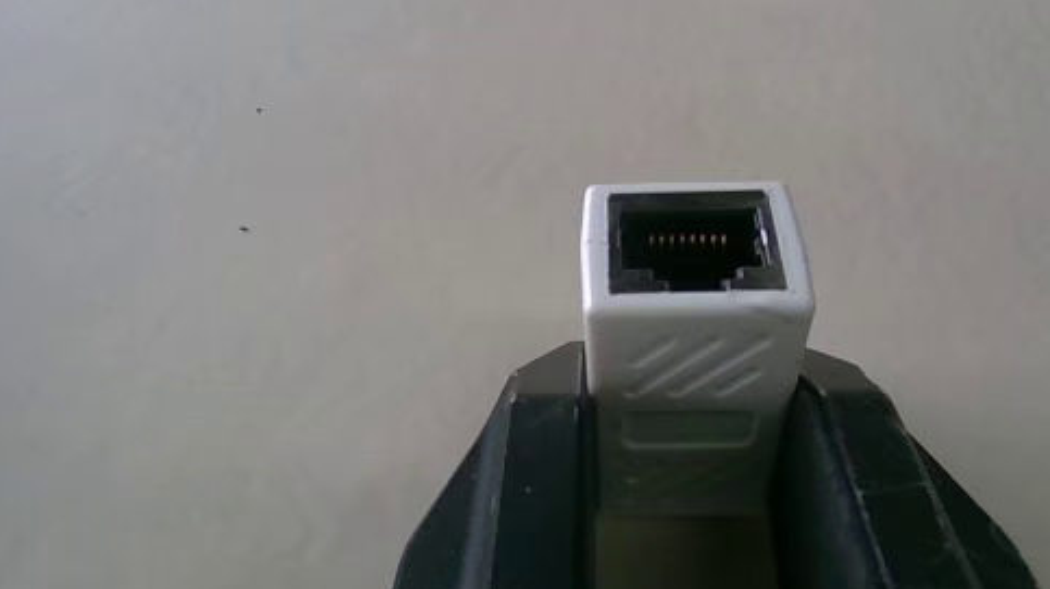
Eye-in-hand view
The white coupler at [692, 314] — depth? around 75 millimeters
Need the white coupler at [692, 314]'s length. around 35 millimeters
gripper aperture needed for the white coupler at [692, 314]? around 20 millimeters
